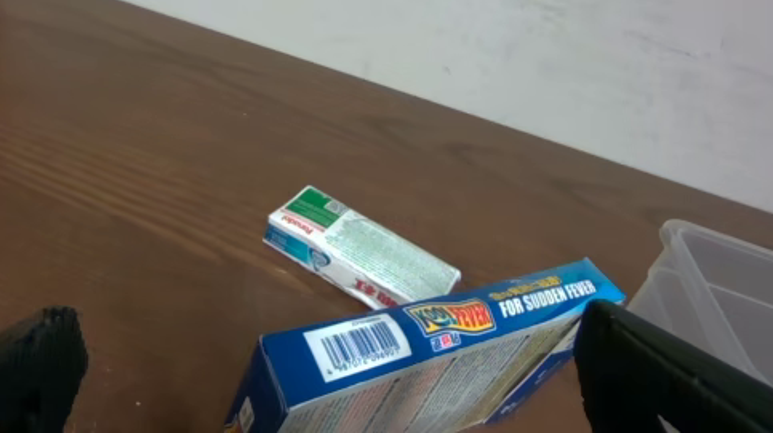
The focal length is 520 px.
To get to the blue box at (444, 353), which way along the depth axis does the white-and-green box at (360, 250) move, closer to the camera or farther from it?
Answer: closer
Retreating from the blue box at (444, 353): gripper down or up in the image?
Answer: up
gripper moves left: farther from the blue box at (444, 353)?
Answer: yes
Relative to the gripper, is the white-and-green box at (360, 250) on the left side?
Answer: no
